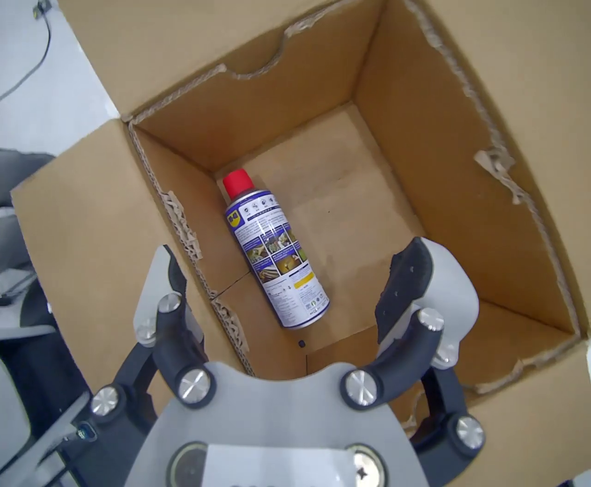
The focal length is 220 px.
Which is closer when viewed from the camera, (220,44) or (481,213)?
(220,44)

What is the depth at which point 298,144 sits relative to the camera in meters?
0.294

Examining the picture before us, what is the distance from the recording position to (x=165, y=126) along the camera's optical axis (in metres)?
0.179

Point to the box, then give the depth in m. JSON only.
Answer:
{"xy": [438, 138], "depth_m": 0.183}

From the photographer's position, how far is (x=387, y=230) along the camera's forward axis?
0.288m

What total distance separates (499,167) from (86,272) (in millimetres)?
304

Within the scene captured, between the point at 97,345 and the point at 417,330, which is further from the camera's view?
the point at 97,345

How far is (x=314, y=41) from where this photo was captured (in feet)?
0.547

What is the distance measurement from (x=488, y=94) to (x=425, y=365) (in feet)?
0.578

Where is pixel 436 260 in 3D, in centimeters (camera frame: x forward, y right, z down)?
(7.1, 5.0, 0.8)

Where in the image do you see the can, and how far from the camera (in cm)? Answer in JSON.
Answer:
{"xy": [272, 249], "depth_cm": 23.6}

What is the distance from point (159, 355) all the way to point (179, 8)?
21.4 cm

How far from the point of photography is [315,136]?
292 millimetres

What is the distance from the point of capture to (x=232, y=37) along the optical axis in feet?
0.478

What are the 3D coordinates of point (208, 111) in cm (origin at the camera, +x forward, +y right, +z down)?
(18.7, -6.7, -10.9)

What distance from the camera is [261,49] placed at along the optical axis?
0.516ft

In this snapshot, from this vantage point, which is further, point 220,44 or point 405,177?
point 405,177

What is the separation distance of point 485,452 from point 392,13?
0.340 metres

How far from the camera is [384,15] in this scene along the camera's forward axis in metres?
0.163
